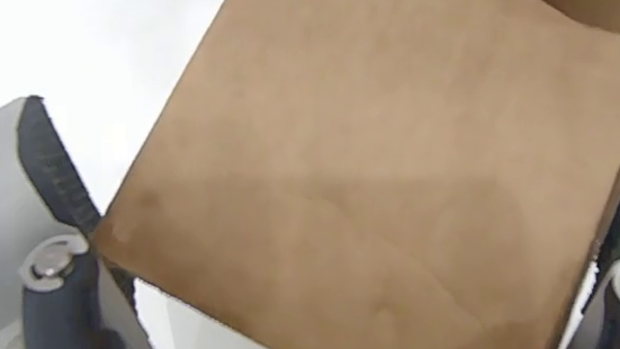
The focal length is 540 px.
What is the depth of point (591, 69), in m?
0.11
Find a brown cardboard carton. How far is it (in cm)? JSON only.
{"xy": [383, 169], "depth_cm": 10.0}
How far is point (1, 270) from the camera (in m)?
0.08
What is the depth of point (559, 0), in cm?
10.9
